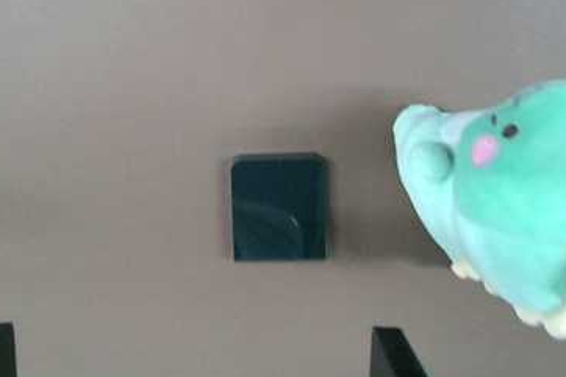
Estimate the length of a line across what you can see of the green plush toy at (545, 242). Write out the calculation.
Actual size ≈ 12.7 cm
Opposite edges: (519, 95), (562, 338)
Apparent size = √((562 - 519)² + (338 - 95)²) = 247 px
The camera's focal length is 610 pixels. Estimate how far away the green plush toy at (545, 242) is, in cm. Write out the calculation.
Depth = focal length × actual size / apparent size = 610 × 12.7 / 247 = 31.4 cm
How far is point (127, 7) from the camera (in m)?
0.46
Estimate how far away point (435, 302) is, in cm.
48.3
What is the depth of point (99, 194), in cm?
48.3
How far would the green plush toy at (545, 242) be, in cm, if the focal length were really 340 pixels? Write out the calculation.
Depth = focal length × actual size / apparent size = 340 × 12.7 / 247 = 17.5 cm
